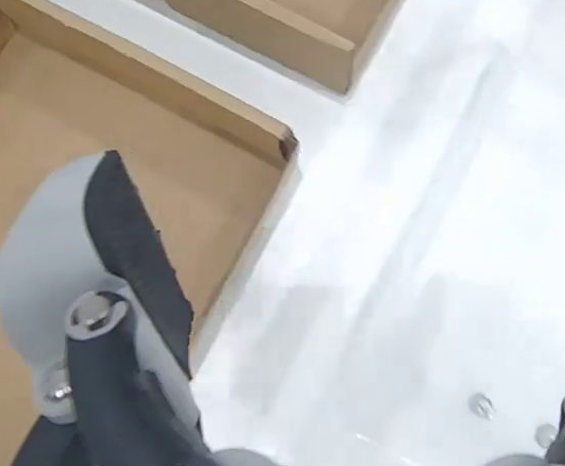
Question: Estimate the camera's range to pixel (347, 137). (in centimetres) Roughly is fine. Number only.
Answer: 32

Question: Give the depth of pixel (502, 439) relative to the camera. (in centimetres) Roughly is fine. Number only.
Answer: 30

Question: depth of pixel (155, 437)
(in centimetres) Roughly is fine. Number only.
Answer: 8

